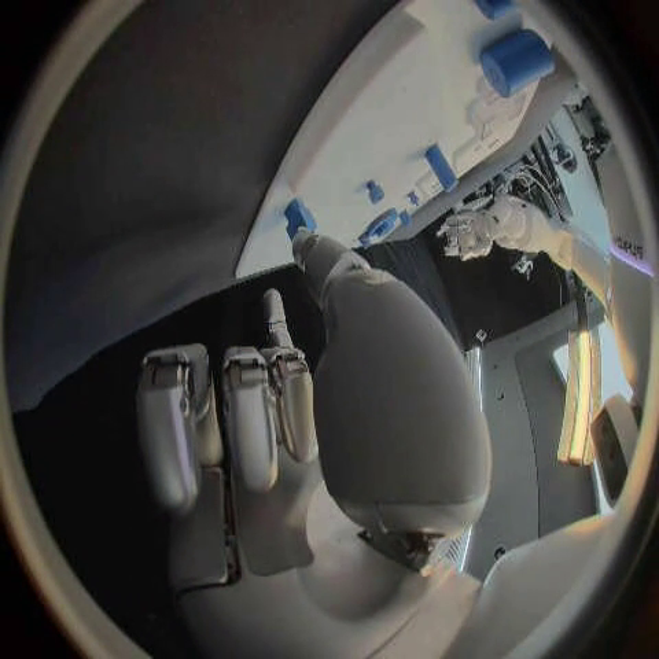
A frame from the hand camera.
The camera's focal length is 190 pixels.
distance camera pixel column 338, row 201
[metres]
0.154
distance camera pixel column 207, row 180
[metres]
0.082
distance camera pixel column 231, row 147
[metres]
0.073
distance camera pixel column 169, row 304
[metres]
0.155
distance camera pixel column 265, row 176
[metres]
0.105
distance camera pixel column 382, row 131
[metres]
0.088
